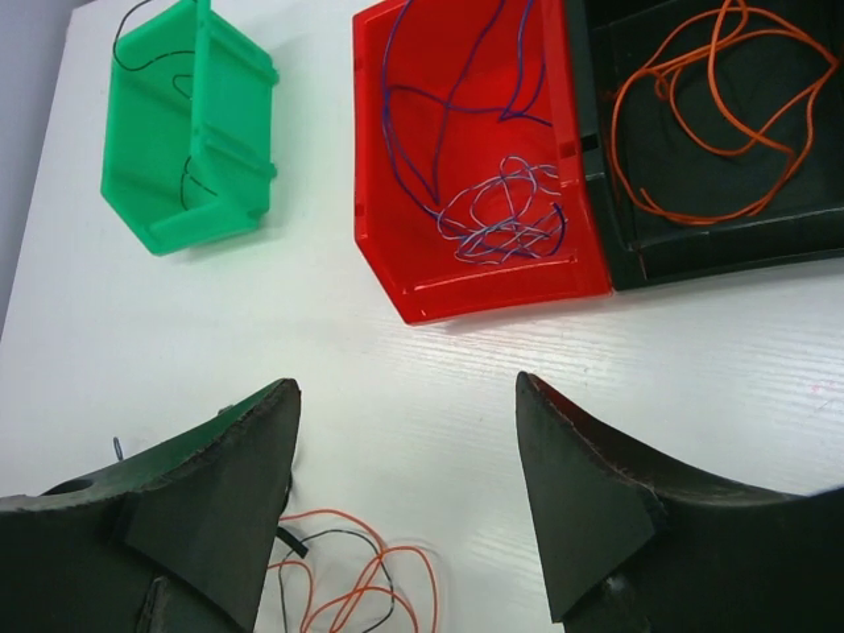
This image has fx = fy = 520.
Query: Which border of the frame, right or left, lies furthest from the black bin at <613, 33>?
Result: Left.
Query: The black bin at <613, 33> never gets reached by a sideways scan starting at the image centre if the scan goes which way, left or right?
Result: Left.
